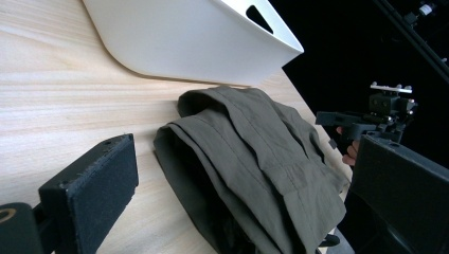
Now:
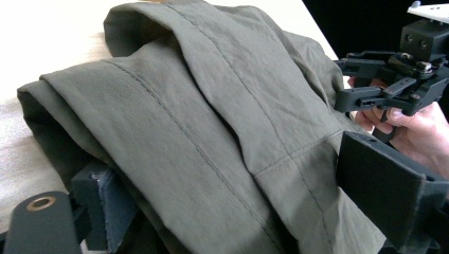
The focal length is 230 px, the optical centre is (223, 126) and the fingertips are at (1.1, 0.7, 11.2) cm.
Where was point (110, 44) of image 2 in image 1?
[177, 108]
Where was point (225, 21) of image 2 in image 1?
[244, 99]
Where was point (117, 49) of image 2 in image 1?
[182, 110]
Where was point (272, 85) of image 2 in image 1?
[270, 132]
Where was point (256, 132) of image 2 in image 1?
[263, 152]
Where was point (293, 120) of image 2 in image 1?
[282, 149]
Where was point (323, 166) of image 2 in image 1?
[297, 173]
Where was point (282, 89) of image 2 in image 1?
[275, 134]
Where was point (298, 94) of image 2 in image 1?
[282, 138]
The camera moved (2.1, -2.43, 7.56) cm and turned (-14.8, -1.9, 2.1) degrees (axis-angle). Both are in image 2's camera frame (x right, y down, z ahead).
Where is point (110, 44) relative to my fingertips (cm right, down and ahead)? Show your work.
In image 1: (177, 108)
Lens distortion: small
Without the rotation = (177, 108) rotated by (14.8, 1.9, -2.1) degrees = (181, 48)
Disparity in x = 181 − 110 = 71 px
Pixels from centre = 181 − 223 = -42 px
Depth = (focal length × move right − pixels from centre × move ahead) ÷ disparity = (230 × 2.1 − (-42) × 7.56) ÷ 71 = (483 − (-317.52)) ÷ 71 = 800.52 ÷ 71 = 11.3 cm
Right of the camera = (x − centre x) × depth ÷ focal length = (110 − 223) × 11.3 ÷ 230 = -5.6 cm
Down from the camera = (y − centre y) × depth ÷ focal length = (44 − 126) × 11.3 ÷ 230 = -4.0 cm
From the fingertips = (right, down, depth) − fingertips = (-5.6, -4.0, 11.3) − (1.1, 0.7, 11.2) = (-6.7, -4.7, 0.1) cm
Is that point where the fingertips would close? no
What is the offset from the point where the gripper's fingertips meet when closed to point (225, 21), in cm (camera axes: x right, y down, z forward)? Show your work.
In image 1: (244, 99)
Lens distortion: small
Without the rotation = (244, 99) rotated by (14.8, 1.9, -2.1) degrees = (251, 34)
Disparity in x = 251 − 225 = 26 px
Pixels from centre = 251 − 223 = 28 px
Depth = (focal length × move right − pixels from centre × move ahead) ÷ disparity = (230 × 2.1 − 28 × 7.56) ÷ 26 = (483 − 211.68) ÷ 26 = 271.32 ÷ 26 = 10.4 cm
Right of the camera = (x − centre x) × depth ÷ focal length = (225 − 223) × 10.4 ÷ 230 = 0.1 cm
Down from the camera = (y − centre y) × depth ÷ focal length = (21 − 126) × 10.4 ÷ 230 = -4.7 cm
From the fingertips = (right, down, depth) − fingertips = (0.1, -4.7, 10.4) − (1.1, 0.7, 11.2) = (-1.0, -5.4, -0.8) cm
Is that point where the fingertips would close? no
